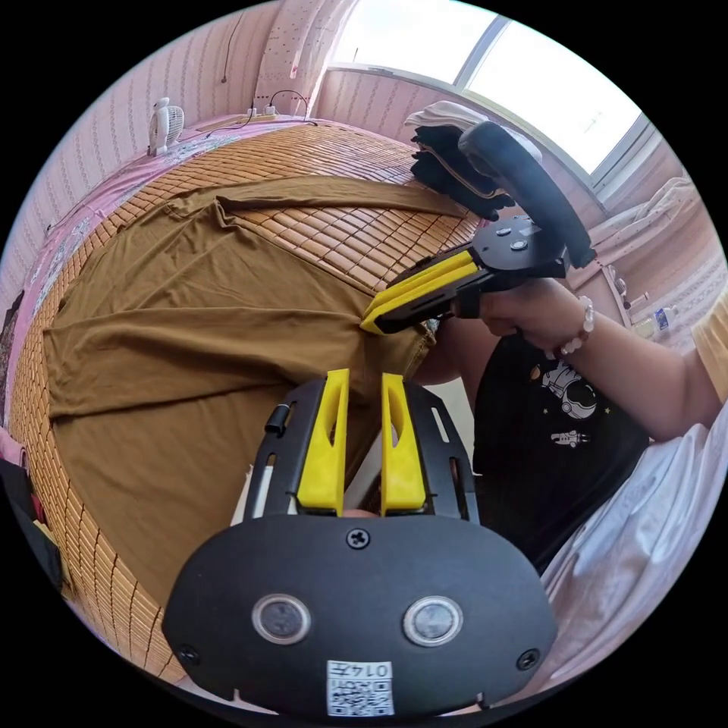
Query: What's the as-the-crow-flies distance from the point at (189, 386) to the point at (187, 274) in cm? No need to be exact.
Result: 14
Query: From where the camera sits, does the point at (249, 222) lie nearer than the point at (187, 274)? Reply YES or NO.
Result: NO.
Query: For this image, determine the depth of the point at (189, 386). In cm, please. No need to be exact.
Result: 15
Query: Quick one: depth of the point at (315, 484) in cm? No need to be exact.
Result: 6
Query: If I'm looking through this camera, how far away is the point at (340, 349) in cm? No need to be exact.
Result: 20
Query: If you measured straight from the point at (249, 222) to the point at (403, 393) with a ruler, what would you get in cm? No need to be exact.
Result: 31
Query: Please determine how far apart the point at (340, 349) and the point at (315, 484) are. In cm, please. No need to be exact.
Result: 14
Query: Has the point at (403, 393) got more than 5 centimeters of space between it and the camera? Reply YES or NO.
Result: YES.
